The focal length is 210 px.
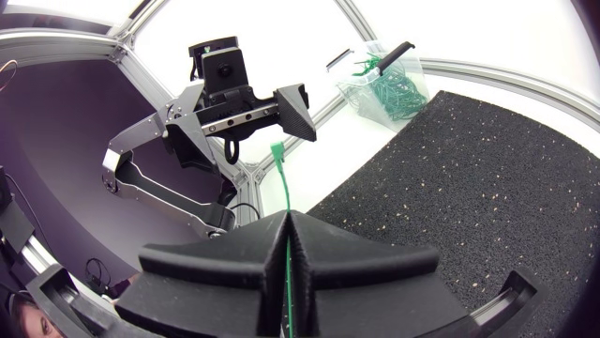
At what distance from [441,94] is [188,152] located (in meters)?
0.547

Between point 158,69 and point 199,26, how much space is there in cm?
21.2

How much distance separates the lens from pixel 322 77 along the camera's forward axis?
2.468 ft

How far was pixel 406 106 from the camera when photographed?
1.428 ft

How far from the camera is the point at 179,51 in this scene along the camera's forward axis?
24.06 inches

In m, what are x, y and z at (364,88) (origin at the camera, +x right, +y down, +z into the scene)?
(0.158, -0.151, 0.426)

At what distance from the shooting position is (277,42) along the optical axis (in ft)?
2.208

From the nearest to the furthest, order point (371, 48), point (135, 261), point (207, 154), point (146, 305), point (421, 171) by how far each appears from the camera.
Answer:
point (146, 305)
point (207, 154)
point (421, 171)
point (371, 48)
point (135, 261)

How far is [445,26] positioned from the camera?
0.369 metres

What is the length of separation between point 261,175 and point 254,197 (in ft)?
0.476

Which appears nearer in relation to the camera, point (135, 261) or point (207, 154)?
point (207, 154)

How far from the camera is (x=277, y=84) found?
28.86 inches

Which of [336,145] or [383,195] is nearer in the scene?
[383,195]

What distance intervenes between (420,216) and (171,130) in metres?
0.358

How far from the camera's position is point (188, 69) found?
647 mm

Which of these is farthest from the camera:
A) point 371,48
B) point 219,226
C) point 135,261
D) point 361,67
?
point 135,261

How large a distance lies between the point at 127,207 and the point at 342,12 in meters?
1.812

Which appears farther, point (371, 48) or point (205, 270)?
point (371, 48)

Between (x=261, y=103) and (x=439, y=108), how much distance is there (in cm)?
41.7

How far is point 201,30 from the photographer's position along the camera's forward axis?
1.967ft

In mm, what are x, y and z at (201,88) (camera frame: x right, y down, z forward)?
(-120, -93, 255)

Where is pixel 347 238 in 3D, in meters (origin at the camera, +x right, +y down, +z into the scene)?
(0.017, 0.024, 0.059)

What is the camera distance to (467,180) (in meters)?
0.252
